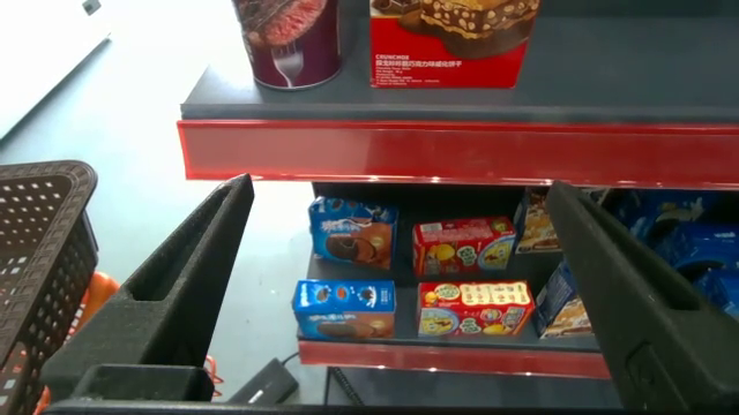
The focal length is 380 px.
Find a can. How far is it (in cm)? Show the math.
Location: (289, 27)
Edges: (245, 44), (338, 44)
Apparent size = 338 - 245 = 93 px
Physical size ~ 6.1 cm
Depth = focal length * physical size / apparent size = 380 * 6.1 / 93 = 24.9 cm
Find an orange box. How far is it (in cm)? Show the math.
Location: (463, 307)
Edges: (419, 308), (534, 308)
Apparent size = 534 - 419 = 115 px
Physical size ~ 15.0 cm
Depth = focal length * physical size / apparent size = 380 * 15.0 / 115 = 49.6 cm
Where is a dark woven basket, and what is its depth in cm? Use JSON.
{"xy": [47, 240], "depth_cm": 26.7}
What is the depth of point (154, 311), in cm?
7.5
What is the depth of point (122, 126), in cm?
198.9
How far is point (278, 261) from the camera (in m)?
1.36
